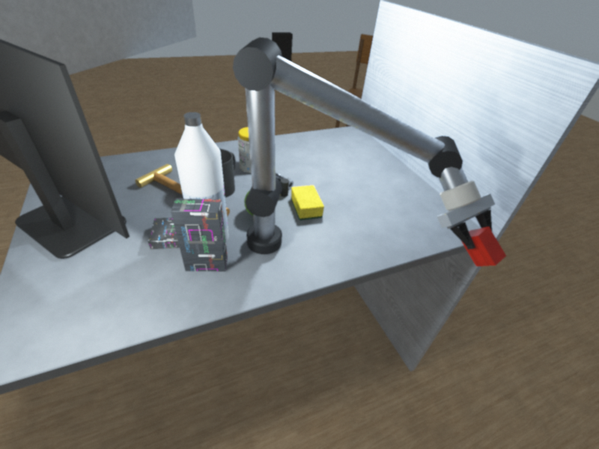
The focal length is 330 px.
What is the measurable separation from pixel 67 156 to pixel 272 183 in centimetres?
37.7

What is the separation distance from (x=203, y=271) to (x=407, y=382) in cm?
106.4

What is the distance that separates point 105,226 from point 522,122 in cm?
101.4

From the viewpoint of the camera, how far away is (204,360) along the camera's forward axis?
1364 millimetres

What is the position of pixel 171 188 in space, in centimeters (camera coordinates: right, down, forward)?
(-36.3, -10.3, 92.9)

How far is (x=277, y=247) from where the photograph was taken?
0.779 metres

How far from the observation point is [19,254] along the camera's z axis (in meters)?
0.729

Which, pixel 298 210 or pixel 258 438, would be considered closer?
pixel 298 210

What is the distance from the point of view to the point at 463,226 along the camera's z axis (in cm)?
68.5

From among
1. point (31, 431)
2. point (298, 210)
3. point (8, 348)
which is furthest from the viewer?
point (31, 431)

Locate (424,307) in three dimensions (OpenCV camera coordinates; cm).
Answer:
(46.3, 31.0, 121.4)

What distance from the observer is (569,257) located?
1.997 m

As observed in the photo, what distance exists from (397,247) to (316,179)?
0.352 metres

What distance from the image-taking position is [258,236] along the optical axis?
0.764 m

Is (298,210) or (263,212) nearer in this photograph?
(263,212)

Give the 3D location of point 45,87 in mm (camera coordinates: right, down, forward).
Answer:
(-386, -207, 496)

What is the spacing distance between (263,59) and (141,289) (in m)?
0.508

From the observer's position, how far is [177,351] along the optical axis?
138.5 centimetres

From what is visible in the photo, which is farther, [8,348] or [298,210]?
[298,210]

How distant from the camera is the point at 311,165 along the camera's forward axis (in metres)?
1.099

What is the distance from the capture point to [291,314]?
1558 millimetres

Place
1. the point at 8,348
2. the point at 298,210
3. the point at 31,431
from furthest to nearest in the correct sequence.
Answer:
the point at 31,431 > the point at 298,210 > the point at 8,348

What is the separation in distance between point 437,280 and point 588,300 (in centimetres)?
126.8
